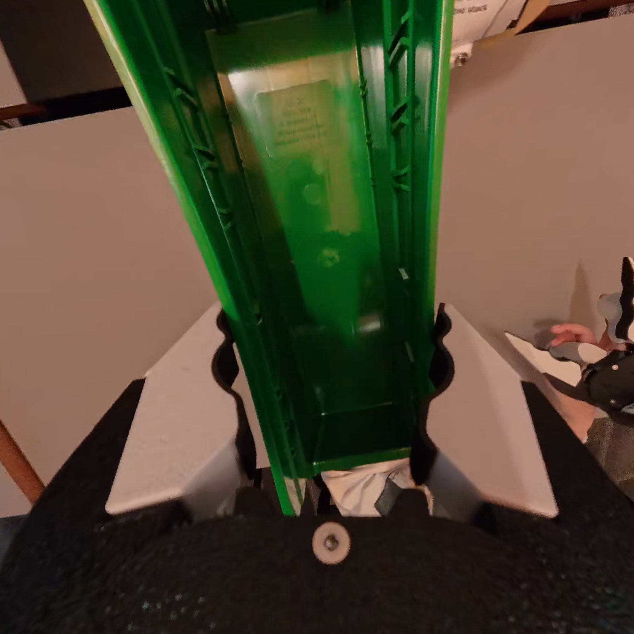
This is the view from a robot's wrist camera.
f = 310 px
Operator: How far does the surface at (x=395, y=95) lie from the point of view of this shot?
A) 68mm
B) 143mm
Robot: B) 143mm
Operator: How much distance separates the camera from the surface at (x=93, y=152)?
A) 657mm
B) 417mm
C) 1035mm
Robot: B) 417mm
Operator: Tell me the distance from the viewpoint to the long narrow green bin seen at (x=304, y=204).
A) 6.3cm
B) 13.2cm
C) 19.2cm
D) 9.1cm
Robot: C) 19.2cm
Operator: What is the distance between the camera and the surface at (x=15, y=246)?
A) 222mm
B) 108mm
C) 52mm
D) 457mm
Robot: D) 457mm
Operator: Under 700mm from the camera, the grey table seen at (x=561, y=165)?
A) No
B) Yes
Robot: B) Yes
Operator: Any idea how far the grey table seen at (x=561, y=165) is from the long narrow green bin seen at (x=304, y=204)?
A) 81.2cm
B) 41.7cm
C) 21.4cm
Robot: B) 41.7cm
